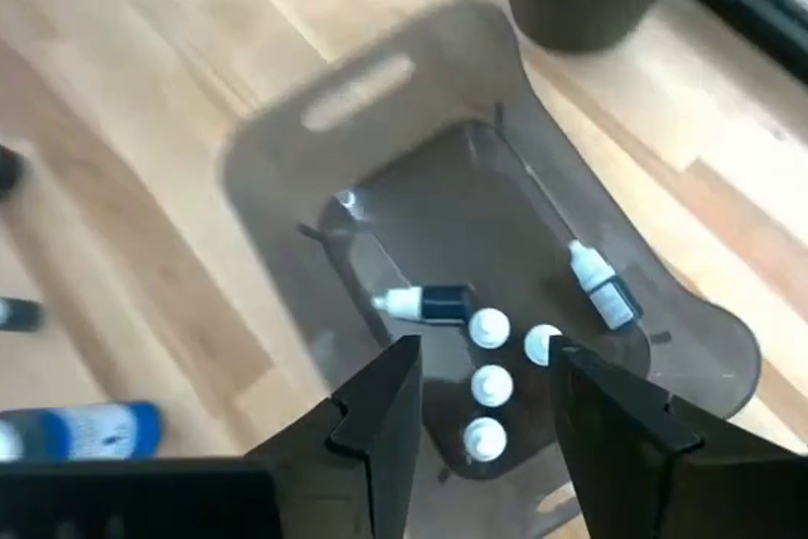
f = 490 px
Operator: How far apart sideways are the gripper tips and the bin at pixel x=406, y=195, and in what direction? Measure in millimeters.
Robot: 32 mm left.
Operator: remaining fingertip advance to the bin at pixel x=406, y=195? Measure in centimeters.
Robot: ~17.6 cm.
